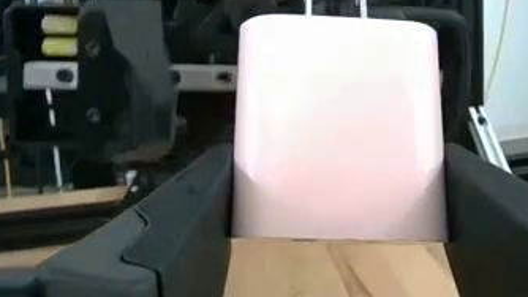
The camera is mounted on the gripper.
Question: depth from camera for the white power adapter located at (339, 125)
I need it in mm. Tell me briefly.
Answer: Around 92 millimeters.

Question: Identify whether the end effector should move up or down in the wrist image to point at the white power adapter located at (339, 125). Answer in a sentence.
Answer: Nudge it up.

